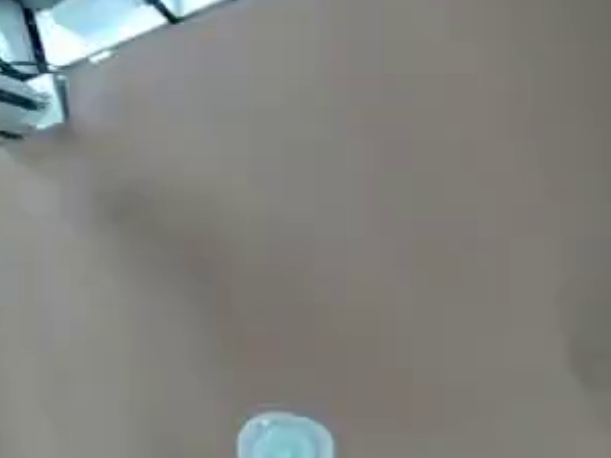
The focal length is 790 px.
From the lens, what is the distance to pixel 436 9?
0.534m

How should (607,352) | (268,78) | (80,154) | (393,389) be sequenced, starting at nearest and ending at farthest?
(607,352) → (393,389) → (268,78) → (80,154)

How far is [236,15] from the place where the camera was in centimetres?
58.0

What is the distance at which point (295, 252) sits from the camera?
1.827ft

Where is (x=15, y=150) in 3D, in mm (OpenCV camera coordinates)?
(-226, -61, 632)

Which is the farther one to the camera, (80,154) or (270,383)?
(80,154)

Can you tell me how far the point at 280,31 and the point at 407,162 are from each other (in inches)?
5.25

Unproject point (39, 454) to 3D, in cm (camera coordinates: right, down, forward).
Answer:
(-20.2, 17.3, 61.1)

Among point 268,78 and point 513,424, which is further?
point 268,78

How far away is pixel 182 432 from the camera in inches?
22.67

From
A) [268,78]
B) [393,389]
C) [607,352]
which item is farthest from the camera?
[268,78]

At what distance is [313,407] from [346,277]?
94mm

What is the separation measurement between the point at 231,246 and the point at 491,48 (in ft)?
0.741

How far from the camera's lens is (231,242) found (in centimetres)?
57.2

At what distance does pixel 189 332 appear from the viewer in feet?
1.899

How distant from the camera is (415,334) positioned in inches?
20.77

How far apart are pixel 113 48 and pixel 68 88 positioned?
4.8cm

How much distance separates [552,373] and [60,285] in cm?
36.7

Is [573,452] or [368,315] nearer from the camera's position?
[573,452]

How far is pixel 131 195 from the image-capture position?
59.9 centimetres

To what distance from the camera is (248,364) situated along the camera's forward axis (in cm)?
56.3

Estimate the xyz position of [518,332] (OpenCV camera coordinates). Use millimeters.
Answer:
(138, 67, 506)

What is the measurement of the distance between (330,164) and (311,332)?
117 millimetres
